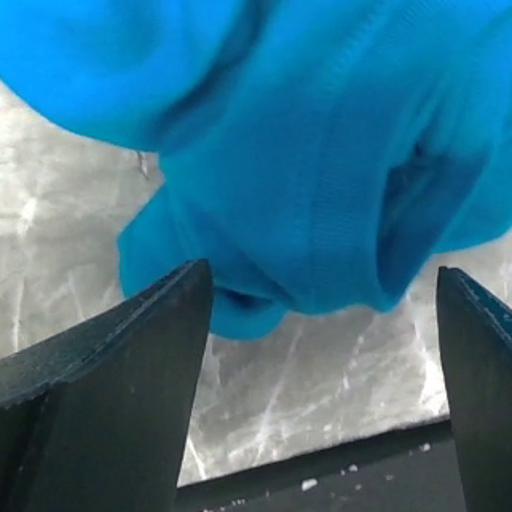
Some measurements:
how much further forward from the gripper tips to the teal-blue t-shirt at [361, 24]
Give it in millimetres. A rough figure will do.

42 millimetres ahead.

